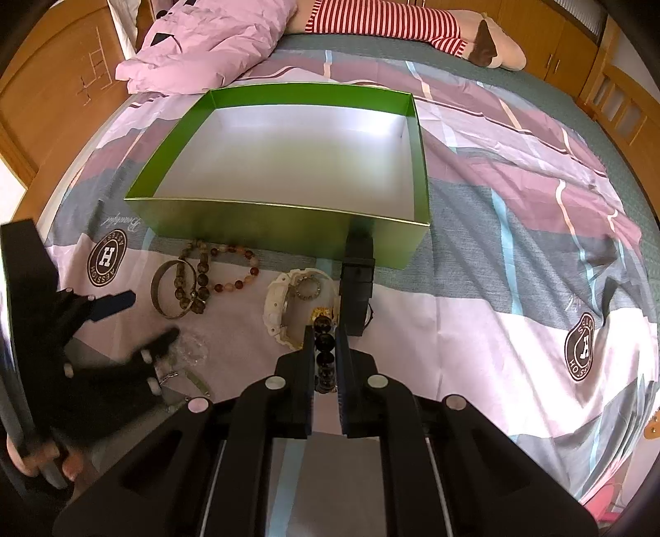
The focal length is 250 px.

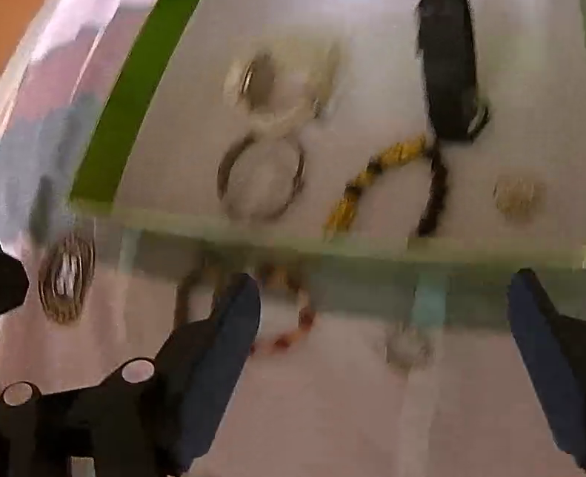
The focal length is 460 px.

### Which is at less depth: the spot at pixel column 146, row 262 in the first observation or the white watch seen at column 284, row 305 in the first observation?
the white watch seen at column 284, row 305 in the first observation

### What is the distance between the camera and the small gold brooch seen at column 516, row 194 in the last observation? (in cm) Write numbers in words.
twenty centimetres

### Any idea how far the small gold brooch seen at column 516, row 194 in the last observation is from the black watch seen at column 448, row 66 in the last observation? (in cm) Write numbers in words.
seven centimetres

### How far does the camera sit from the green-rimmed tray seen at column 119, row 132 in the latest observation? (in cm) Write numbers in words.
twenty-eight centimetres

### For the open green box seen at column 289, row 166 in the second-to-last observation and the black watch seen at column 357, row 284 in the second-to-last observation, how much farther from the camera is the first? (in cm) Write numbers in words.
twelve centimetres

